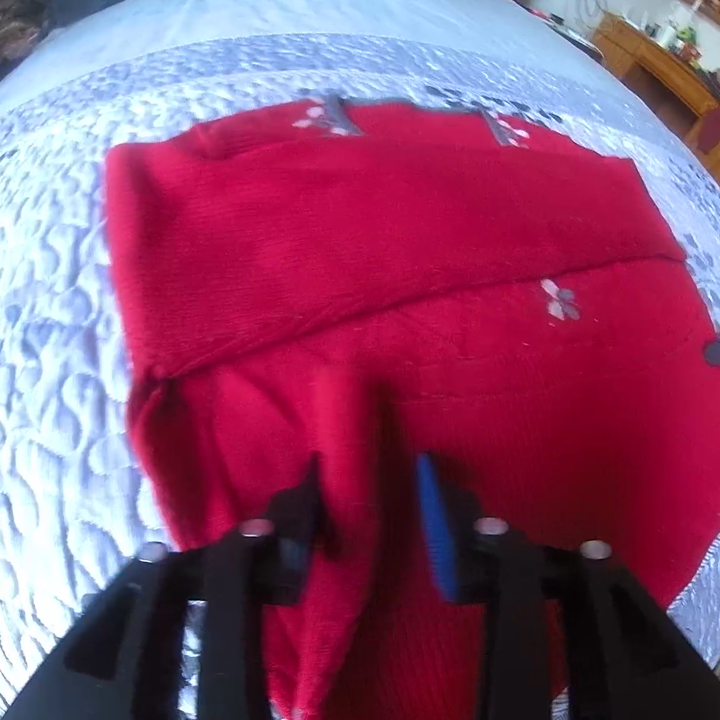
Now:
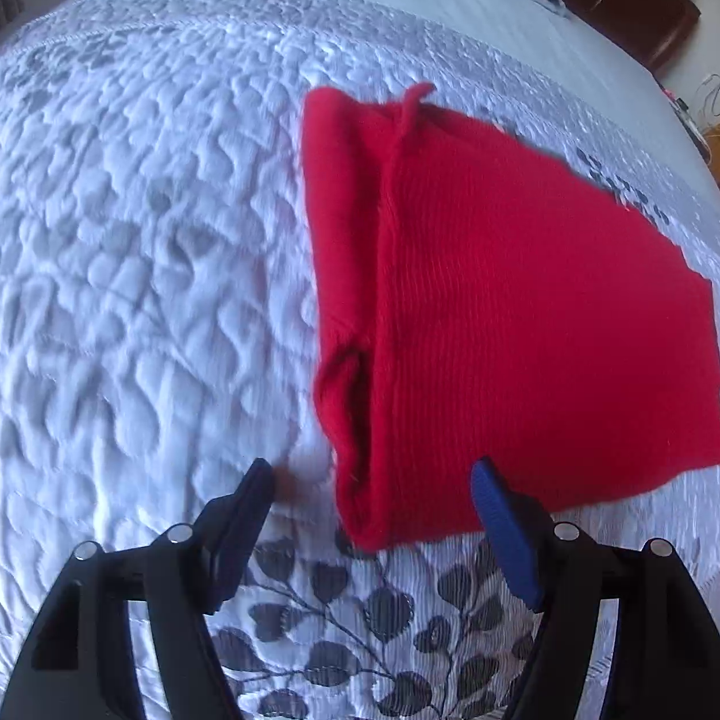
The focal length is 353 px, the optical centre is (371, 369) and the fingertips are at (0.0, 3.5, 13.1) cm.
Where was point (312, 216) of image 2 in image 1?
[113, 270]
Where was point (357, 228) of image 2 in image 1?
[149, 262]
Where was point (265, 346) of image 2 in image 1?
[101, 405]
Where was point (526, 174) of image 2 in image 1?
[357, 132]
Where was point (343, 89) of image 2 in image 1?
[145, 139]
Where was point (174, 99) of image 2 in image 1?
[15, 217]
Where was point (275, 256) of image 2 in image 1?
[102, 320]
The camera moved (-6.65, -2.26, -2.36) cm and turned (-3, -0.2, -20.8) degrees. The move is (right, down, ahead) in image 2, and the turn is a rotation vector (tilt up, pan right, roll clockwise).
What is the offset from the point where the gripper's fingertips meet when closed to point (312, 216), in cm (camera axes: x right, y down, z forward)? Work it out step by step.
Match in image 1: (113, 270)
Lens distortion: too large to triangulate
Estimated depth ≈ 14.6 cm
Right of the camera ≈ -2.6 cm
Down from the camera ≈ -6.8 cm
From the fingertips = (right, down, depth) − fingertips = (-2.6, -6.8, 14.6) − (0.0, 3.5, 13.1) = (-2.6, -10.3, 1.5) cm
Would closing now pinch that exact spot? no
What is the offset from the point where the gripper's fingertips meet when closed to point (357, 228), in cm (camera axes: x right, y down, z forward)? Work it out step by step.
Match in image 1: (149, 262)
Lens distortion: too large to triangulate
Estimated depth ≈ 14.4 cm
Right of the camera ≈ -0.6 cm
Down from the camera ≈ -6.1 cm
From the fingertips = (right, down, depth) − fingertips = (-0.6, -6.1, 14.4) − (0.0, 3.5, 13.1) = (-0.6, -9.6, 1.3) cm
Would closing now pinch that exact spot? no
